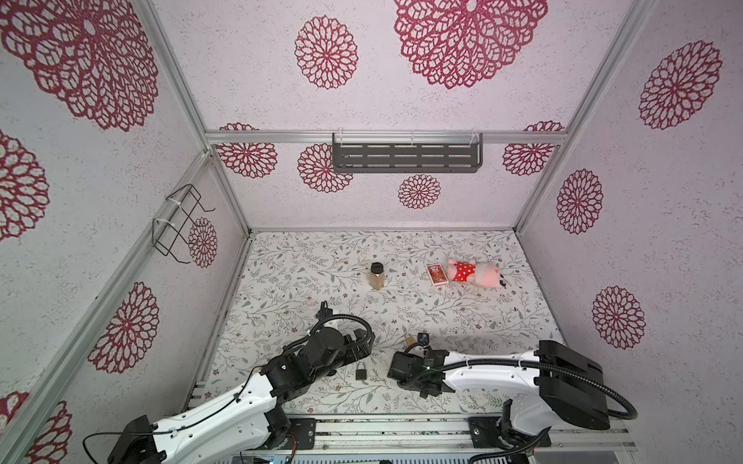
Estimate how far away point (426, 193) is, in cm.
115.6
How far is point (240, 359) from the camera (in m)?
0.88
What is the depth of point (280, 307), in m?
1.00
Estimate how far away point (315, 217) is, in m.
1.24
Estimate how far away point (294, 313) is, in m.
0.98
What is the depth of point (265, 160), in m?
1.03
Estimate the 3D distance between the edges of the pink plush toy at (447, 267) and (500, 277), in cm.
18.7
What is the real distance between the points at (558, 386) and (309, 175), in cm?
96.7
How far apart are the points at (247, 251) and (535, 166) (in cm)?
116.7
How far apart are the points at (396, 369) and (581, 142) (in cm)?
92.0
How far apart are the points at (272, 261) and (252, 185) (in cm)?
30.3
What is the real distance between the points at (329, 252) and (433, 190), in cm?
48.4
